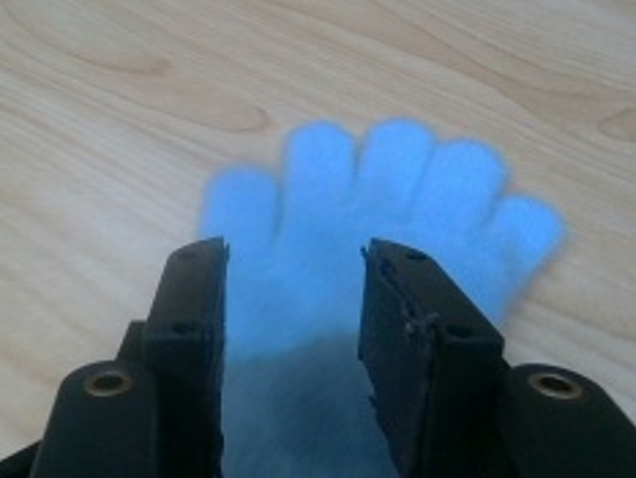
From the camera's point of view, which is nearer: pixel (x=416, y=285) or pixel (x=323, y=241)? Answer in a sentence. Between pixel (x=416, y=285) and pixel (x=323, y=241), the one that comes first in depth is pixel (x=416, y=285).
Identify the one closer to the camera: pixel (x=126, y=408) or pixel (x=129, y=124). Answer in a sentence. In the depth comparison of pixel (x=126, y=408) and pixel (x=129, y=124), the closer one is pixel (x=126, y=408).
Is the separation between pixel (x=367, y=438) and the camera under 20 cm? Yes
